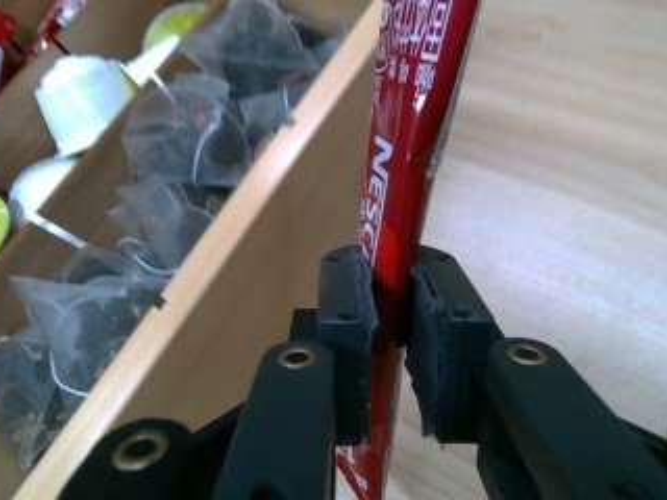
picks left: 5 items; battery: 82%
Which is further into the scene, the spot at pixel (653,198) or the spot at pixel (576,471)?
Answer: the spot at pixel (653,198)
Which of the spot at pixel (126,55) or the spot at pixel (549,330) is the shorter distance from the camera?
Answer: the spot at pixel (549,330)
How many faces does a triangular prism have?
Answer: Five faces
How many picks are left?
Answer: There are 5 items left to pick.
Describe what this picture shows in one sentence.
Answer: A black gripper holds a red Nescafe stick packet beside a wooden box with compartments holding see-through bags of dark contents and some white cups.
Tell which is farther away: the spot at pixel (186,286) or the red coffee stick sachet seen at (415,134).
Answer: the spot at pixel (186,286)
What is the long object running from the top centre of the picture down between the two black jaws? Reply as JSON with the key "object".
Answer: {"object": "red Nescafe stick packet"}
Tell me the distance from the viewpoint to the spot at pixel (180,153).
Answer: 167 millimetres
